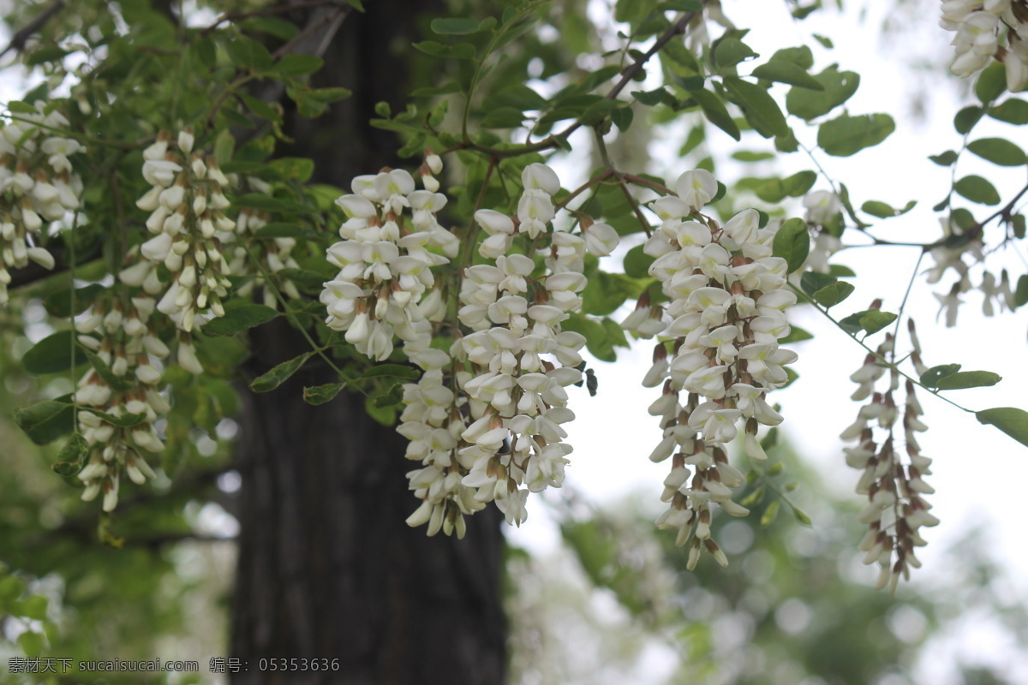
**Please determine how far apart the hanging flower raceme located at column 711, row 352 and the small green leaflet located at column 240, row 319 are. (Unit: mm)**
About 191 mm, straight-line.

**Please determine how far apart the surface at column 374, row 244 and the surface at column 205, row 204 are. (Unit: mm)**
About 91 mm, straight-line.

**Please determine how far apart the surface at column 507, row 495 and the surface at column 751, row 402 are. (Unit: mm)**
About 94 mm, straight-line.

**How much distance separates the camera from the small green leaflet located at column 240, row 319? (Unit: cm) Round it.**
44 cm from the camera.

